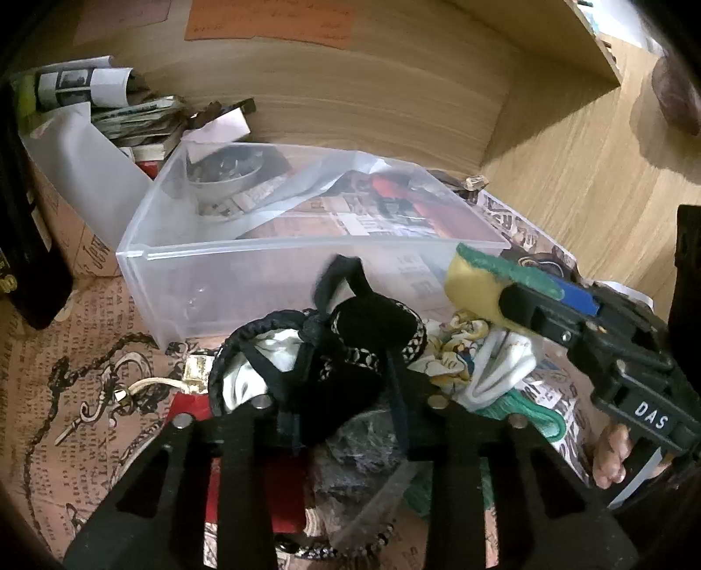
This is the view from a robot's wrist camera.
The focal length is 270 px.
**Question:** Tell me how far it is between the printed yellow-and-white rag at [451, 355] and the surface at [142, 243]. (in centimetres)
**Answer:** 16.0 centimetres

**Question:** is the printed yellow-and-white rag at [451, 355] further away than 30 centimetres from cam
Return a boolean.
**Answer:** False

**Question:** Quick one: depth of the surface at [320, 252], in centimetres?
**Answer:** 12.7 centimetres

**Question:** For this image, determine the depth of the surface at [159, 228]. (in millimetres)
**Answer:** 124 millimetres

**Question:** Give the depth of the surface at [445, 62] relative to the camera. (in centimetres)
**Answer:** 28.9 centimetres

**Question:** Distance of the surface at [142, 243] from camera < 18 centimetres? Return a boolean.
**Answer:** True

